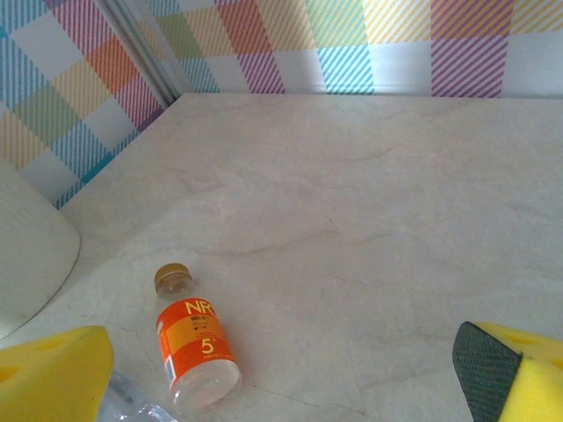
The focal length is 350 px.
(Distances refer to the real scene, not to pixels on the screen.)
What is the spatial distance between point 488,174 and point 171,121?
1.962ft

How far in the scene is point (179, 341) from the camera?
0.29 metres

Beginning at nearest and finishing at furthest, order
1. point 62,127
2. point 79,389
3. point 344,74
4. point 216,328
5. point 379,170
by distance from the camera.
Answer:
1. point 79,389
2. point 216,328
3. point 379,170
4. point 344,74
5. point 62,127

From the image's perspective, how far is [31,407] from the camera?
0.07 m

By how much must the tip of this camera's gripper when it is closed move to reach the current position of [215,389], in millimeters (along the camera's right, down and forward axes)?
(-56, 121, 209)

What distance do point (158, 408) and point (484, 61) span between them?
0.55 metres

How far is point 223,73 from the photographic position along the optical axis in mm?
702

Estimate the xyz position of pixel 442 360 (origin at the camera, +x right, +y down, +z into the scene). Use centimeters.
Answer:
(13.3, 11.9, 27.4)

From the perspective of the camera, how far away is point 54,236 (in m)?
0.49

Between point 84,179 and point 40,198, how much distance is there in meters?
0.24

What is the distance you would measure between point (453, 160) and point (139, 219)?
44.9cm

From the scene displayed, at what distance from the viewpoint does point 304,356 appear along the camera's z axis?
0.31m

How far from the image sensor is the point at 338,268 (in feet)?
1.19

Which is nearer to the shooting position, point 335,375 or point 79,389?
point 79,389

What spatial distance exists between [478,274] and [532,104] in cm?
25.9

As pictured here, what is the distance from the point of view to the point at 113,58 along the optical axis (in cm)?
73.0

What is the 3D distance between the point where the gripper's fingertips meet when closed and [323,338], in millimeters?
244

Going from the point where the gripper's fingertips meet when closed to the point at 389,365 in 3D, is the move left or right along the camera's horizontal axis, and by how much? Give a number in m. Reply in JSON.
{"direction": "right", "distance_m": 0.091}

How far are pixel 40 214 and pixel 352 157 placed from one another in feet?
1.44

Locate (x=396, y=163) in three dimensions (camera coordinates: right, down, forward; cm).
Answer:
(15.0, -6.1, 43.4)

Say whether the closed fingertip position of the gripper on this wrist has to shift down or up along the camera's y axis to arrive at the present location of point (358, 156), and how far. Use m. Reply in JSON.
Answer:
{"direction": "up", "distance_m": 0.109}

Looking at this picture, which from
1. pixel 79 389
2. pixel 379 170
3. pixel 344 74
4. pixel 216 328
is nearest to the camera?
pixel 79 389

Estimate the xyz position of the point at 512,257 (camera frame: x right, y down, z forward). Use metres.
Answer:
(0.212, 0.041, 0.310)

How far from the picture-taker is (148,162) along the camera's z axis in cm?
64.6

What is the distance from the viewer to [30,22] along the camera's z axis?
604 millimetres

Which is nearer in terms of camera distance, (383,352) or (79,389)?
(79,389)

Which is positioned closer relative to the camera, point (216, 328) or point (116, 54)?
point (216, 328)
